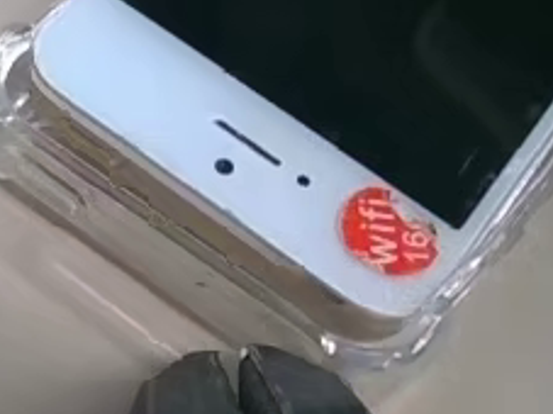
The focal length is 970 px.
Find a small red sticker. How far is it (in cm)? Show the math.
Position in the image: (386, 230)
Endpoints: (347, 200), (422, 270)
Size in the image = sqrt((422 - 347)^2 + (270 - 200)^2) = 103 px
Actual size ≈ 1.1 cm
Depth = focal length * actual size / size in the image = 970 * 1.1 / 103 = 10.4 cm
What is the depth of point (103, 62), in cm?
10.7
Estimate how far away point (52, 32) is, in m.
0.11
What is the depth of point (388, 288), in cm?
10.2
